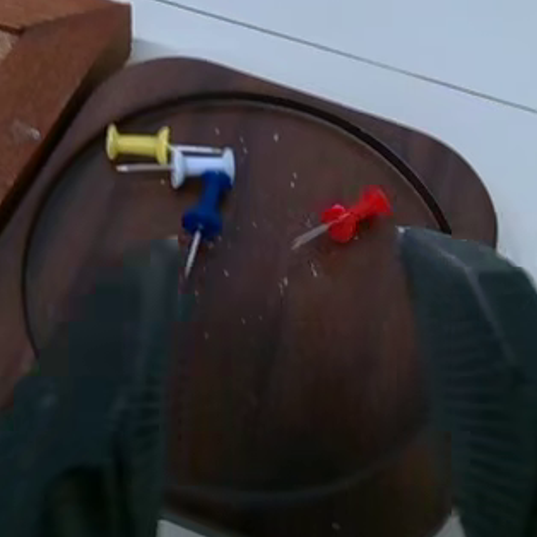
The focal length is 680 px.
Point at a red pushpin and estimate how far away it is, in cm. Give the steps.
Position in the image: (341, 219)
Endpoints: (291, 248), (387, 199)
Size in pixels = √((387 − 291)² + (248 − 199)²) = 108 px
True size ≈ 2.3 cm
Depth = focal length × true size / size in pixels = 680 × 2.3 / 108 = 14.5 cm
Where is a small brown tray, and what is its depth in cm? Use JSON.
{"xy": [306, 462], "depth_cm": 11.5}
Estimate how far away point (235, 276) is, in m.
0.134
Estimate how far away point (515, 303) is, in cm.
7.2
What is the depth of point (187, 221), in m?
0.137
